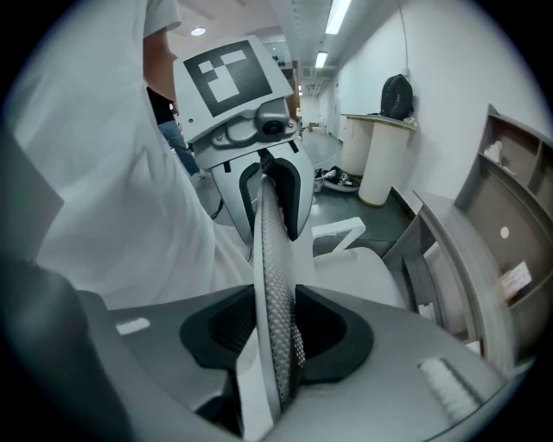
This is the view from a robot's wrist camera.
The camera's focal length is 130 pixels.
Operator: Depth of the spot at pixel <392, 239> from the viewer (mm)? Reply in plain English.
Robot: In camera coordinates, the spot at pixel <392, 239> has a depth of 785 millimeters.
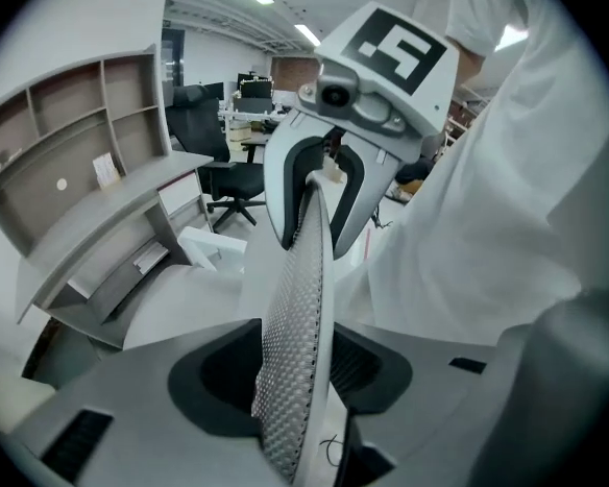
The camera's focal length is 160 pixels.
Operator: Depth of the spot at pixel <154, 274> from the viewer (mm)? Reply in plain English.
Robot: In camera coordinates, the spot at pixel <154, 274> has a depth of 699 millimeters.
